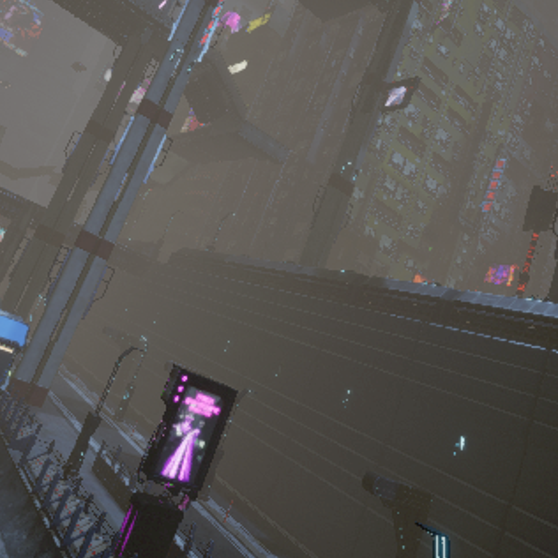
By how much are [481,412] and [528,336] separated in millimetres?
3782

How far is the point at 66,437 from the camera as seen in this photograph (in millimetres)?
28839

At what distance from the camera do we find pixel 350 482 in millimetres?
28918

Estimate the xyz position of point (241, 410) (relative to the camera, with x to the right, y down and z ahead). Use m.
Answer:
(-2.58, 7.91, 36.55)

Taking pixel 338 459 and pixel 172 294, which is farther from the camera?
pixel 172 294

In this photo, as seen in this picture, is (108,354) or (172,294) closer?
(172,294)

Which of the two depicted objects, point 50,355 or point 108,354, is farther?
point 108,354

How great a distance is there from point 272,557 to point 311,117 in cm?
4675

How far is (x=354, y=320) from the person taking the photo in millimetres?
32440

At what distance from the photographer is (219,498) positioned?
3090 cm

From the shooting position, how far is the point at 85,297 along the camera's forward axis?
1278 inches

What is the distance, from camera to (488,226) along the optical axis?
75.6 metres

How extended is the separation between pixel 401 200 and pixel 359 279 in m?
32.5

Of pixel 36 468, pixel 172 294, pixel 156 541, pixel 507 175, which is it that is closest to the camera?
pixel 156 541

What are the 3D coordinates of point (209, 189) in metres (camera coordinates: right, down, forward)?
(-9.95, -12.74, 77.67)

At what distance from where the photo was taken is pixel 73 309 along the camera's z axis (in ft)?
105

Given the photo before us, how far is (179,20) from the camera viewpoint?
34061 millimetres

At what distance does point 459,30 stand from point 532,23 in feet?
47.4

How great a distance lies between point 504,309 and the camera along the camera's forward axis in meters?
27.0

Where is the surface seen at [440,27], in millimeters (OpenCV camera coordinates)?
(18622, -29562, 65382)

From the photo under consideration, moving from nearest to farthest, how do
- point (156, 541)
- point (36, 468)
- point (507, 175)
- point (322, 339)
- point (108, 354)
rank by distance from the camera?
point (156, 541) < point (36, 468) < point (322, 339) < point (108, 354) < point (507, 175)

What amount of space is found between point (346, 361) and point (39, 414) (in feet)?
55.5

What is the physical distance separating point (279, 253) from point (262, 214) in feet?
16.0
